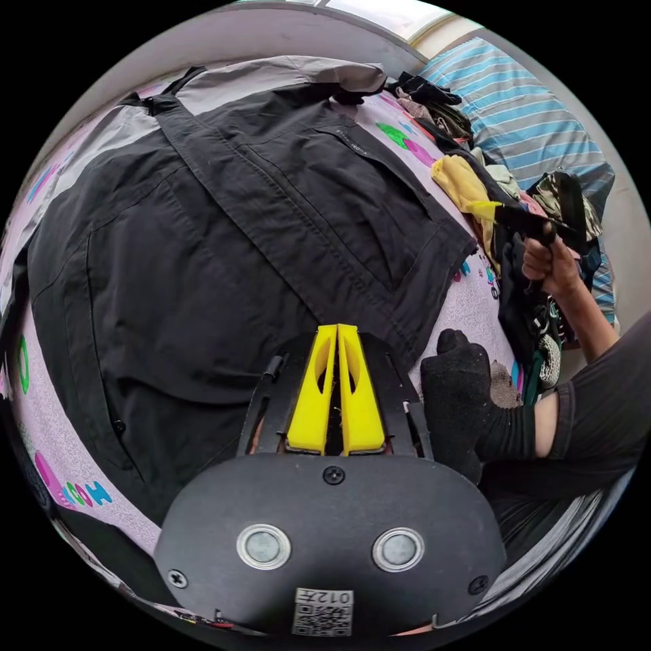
Looking at this photo, what's the depth of the spot at pixel [486, 337]?
[A] 739 millimetres
[B] 337 millimetres
[B] 337 millimetres
Quick check: how far is the spot at pixel [179, 388] from the spot at pixel [392, 228]?
[A] 659 millimetres
[B] 301 millimetres
[C] 1445 millimetres
[B] 301 millimetres
Please verify whether the lens is less than 500 millimetres from the spot at pixel [392, 228].
[A] No
[B] Yes
[B] Yes
Which is further into the scene, the spot at pixel [334, 242] or the spot at pixel [179, 388]?
[A] the spot at pixel [334, 242]
[B] the spot at pixel [179, 388]
[A] the spot at pixel [334, 242]
quick q: the spot at pixel [227, 426] under 300 millimetres from the cam?
[A] Yes
[B] No
[A] Yes
Give me the depth of the spot at pixel [296, 292].
[A] 333 millimetres
[B] 94 millimetres
[C] 177 millimetres
[C] 177 millimetres
What distance separates the spot at pixel [225, 203] from the camera?
[A] 346 millimetres
[B] 33 millimetres
[C] 72 millimetres
[D] 158 millimetres
[D] 158 millimetres
Distance between the spot at pixel [225, 203] and the spot at pixel [227, 426] please
[A] 221 millimetres
[B] 456 millimetres
[A] 221 millimetres
